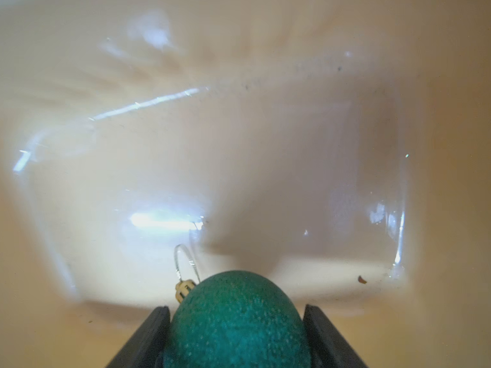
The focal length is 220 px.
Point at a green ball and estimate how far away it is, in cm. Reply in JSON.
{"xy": [236, 333], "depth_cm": 6.8}
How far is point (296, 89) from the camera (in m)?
0.101
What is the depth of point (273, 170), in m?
0.112
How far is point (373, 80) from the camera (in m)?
0.097
